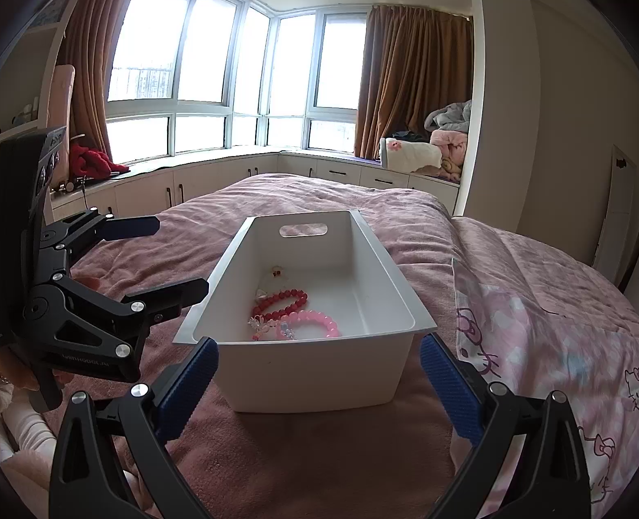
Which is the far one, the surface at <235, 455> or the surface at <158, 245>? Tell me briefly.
Looks like the surface at <158, 245>.
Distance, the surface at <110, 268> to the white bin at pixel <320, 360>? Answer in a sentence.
The distance is about 47.7 cm.
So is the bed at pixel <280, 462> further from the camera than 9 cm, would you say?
yes
